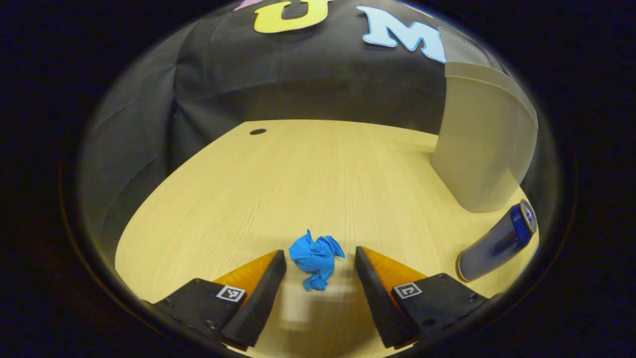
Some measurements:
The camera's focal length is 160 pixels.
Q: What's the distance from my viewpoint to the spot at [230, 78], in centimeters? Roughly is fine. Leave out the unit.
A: 44
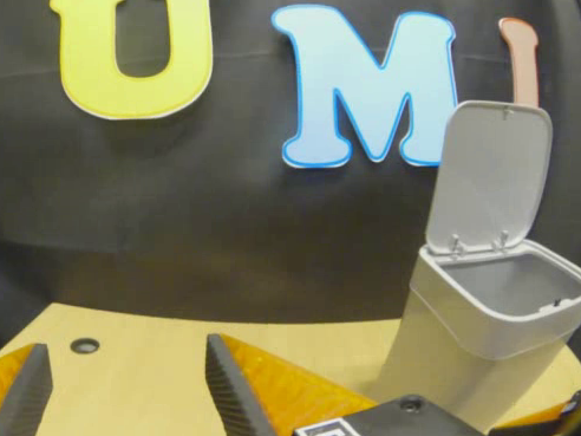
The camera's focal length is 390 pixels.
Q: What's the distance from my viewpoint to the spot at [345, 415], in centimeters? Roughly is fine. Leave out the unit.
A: 10
